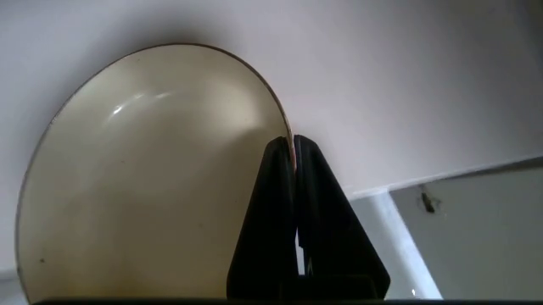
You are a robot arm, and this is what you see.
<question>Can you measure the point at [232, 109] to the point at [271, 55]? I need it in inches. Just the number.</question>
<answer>2.0</answer>
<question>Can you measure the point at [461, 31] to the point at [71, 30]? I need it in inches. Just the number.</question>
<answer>10.7</answer>
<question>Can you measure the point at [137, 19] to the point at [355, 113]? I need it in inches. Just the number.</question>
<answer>6.7</answer>
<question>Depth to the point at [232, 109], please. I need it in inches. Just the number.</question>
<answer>6.4</answer>
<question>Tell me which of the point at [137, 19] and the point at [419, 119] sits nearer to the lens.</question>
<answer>point at [419, 119]</answer>
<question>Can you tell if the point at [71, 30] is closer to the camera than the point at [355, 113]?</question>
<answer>No.</answer>
